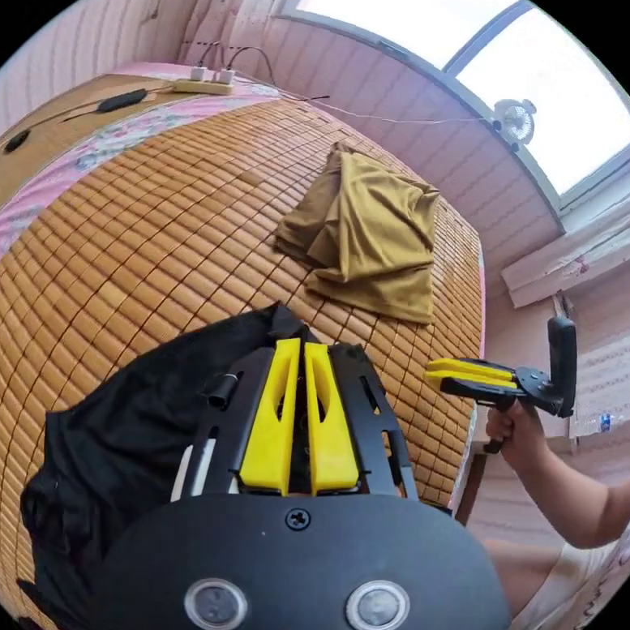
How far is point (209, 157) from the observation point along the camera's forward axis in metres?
0.335

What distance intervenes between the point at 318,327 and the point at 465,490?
4.960 feet

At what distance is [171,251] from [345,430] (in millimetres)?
283

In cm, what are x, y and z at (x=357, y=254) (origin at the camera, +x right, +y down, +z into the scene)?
(5.7, -8.2, 30.0)

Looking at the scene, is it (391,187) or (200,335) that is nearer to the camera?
(200,335)

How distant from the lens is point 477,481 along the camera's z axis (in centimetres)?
90.7

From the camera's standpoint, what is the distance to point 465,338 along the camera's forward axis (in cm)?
41.3

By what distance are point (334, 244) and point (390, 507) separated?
0.984 ft

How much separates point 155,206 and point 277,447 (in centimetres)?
35.3

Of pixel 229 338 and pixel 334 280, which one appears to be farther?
pixel 334 280

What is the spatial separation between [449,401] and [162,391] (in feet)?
1.357

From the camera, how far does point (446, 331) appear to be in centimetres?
39.3

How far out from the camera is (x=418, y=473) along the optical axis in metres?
0.257

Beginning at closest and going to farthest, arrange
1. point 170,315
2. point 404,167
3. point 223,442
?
1. point 223,442
2. point 170,315
3. point 404,167

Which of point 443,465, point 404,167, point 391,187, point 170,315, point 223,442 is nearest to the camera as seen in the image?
point 223,442

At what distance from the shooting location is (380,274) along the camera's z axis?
31.4 centimetres

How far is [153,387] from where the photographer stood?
0.182 meters

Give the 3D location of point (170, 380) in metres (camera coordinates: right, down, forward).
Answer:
(-0.142, 0.062, 0.192)

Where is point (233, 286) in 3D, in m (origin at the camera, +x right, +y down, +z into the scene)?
(-0.097, -0.035, 0.261)

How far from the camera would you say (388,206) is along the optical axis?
33.7cm

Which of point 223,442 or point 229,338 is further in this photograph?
point 229,338

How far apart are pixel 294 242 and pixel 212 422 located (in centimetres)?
27.4

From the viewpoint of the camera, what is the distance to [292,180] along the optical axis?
381mm
